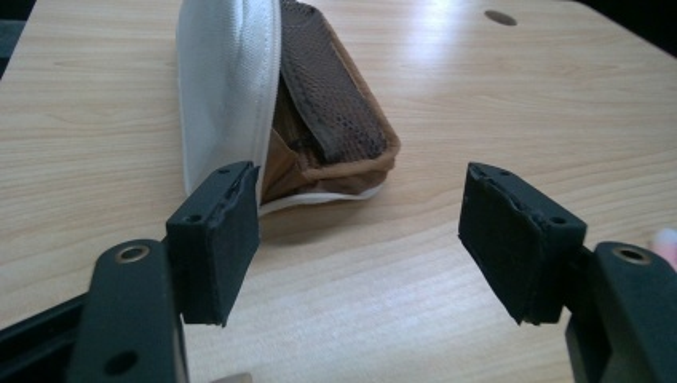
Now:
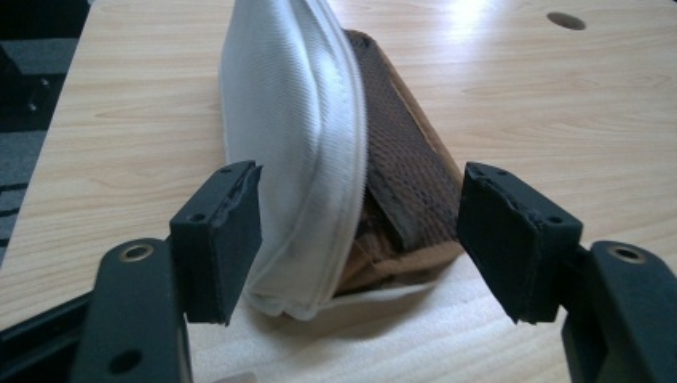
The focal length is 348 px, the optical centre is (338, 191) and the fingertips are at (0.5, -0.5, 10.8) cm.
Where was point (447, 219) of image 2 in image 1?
[365, 141]
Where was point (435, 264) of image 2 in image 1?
[352, 173]
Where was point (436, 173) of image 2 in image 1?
[360, 109]
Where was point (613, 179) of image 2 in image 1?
[522, 139]
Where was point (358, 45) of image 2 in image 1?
[304, 13]
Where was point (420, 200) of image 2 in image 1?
[343, 124]
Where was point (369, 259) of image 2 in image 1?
[293, 162]
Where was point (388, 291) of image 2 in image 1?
[314, 194]
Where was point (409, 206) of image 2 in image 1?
[331, 126]
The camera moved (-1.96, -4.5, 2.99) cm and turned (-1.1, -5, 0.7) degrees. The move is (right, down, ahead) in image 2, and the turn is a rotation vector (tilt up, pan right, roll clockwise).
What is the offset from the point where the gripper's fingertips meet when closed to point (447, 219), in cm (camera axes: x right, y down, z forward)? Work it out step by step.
Same point in image 1: (365, 141)
Lens distortion: small
Without the rotation = (365, 141) rotated by (1.1, 5, -0.7) degrees = (395, 133)
Parallax in y = 133 - 219 = -86 px
Pixels from centre = 133 - 191 = -58 px
Depth = (focal length * move down - pixels from centre * move ahead) / parallax = (348 * (-4.5) - (-58) * 2.99) / (-86) = (-1566 - (-173.42)) / (-86) = -1392.58 / (-86) = 16.2 cm
Right of the camera = (x - centre x) * depth / focal length = (447 - 338) * 16.2 / 348 = 5.1 cm
Down from the camera = (y - centre y) * depth / focal length = (219 - 191) * 16.2 / 348 = 1.3 cm
Offset = (right, down, depth) - fingertips = (5.1, 1.3, 16.2) - (0.5, -0.5, 10.8) = (4.6, 1.8, 5.4) cm
Between the fingers? no
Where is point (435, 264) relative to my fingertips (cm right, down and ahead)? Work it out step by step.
Same point in image 1: (352, 173)
Lens distortion: small
Without the rotation = (352, 173) rotated by (1.1, 5, -0.7) degrees = (382, 166)
Parallax in y = 166 - 264 = -98 px
Pixels from centre = 166 - 191 = -25 px
Depth = (focal length * move down - pixels from centre * move ahead) / parallax = (348 * (-4.5) - (-25) * 2.99) / (-98) = (-1566 - (-74.75)) / (-98) = -1491.25 / (-98) = 15.2 cm
Right of the camera = (x - centre x) * depth / focal length = (435 - 338) * 15.2 / 348 = 4.2 cm
Down from the camera = (y - centre y) * depth / focal length = (264 - 191) * 15.2 / 348 = 3.2 cm
Offset = (right, down, depth) - fingertips = (4.2, 3.2, 15.2) - (0.5, -0.5, 10.8) = (3.7, 3.7, 4.4) cm
Between the fingers? no
